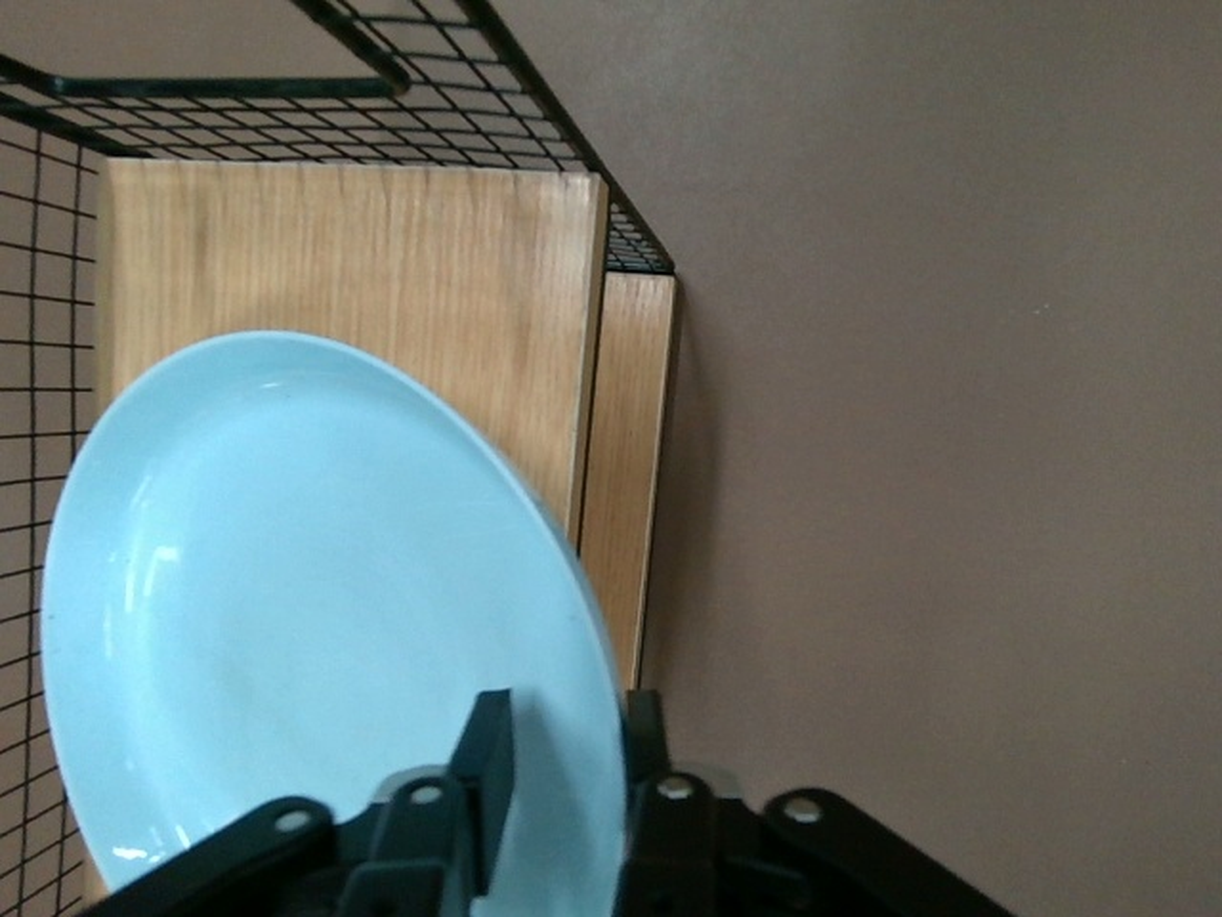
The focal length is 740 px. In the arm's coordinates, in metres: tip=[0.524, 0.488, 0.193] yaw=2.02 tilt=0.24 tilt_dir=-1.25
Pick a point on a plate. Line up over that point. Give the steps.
Plate: pixel (306, 593)
Going straight down, the gripper lands at: (567, 730)
Offset right in the picture ≈ -0.070 m
Offset up in the picture ≈ 0.025 m
Picture right, in the arm's axes = (cos(yaw), sin(yaw)) = (cos(2.02), sin(2.02)) = (-0.434, 0.901)
Picture up, in the arm's axes = (-sin(yaw), cos(yaw)) = (-0.901, -0.434)
Move = offset right × picture right + offset up × picture up = -0.070 × (-0.434, 0.901) + 0.025 × (-0.901, -0.434) = (0.008, -0.074) m
Target = tip + move = (0.524, 0.488) + (0.008, -0.074) = (0.532, 0.414) m
Length of the move = √(0.008² + (-0.074)²) = 0.074 m
Lined up to begin with (within 0.02 m)? 0.074 ≥ 0.02, so no
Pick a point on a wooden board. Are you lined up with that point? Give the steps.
Wooden board: pixel (365, 251)
Going straight down, the gripper lands at: (567, 730)
Offset right in the picture ≈ -0.062 m
Offset up in the picture ≈ 0.113 m
Picture right, in the arm's axes = (cos(yaw), sin(yaw)) = (cos(2.02), sin(2.02)) = (-0.434, 0.901)
Picture up, in the arm's axes = (-sin(yaw), cos(yaw)) = (-0.901, -0.434)
Move = offset right × picture right + offset up × picture up = -0.062 × (-0.434, 0.901) + 0.113 × (-0.901, -0.434) = (-0.075, -0.105) m
Target = tip + move = (0.524, 0.488) + (-0.075, -0.105) = (0.449, 0.383) m
Length of the move = √((-0.075)² + (-0.105)²) = 0.129 m
Lined up (within 0.02 m)? 0.129 ≥ 0.02, so no
